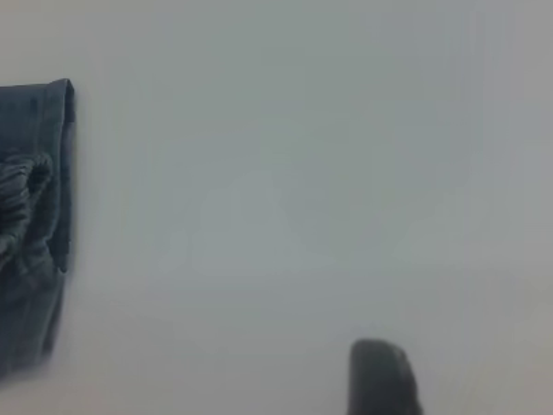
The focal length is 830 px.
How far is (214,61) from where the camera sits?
0.611 metres

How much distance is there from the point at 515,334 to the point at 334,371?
0.329 feet

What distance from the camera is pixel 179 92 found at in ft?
1.948

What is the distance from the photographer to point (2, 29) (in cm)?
65.6

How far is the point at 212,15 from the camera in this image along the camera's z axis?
2.111 ft

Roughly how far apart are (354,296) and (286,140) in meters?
0.128

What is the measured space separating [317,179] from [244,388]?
14.9 centimetres

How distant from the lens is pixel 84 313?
1.604ft

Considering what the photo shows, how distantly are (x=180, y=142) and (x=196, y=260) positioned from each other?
9.9 centimetres

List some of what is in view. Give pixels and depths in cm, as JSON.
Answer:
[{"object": "table", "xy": [343, 113], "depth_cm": 57.1}]

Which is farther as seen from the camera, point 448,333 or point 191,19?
point 191,19

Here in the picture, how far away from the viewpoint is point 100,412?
452 millimetres

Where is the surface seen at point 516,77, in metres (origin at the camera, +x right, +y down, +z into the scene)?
(0.165, -0.089, 0.578)

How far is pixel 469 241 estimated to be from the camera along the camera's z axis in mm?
501

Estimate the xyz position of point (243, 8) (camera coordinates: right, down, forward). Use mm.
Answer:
(-26, -155, 646)

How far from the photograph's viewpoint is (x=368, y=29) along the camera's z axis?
61.9cm
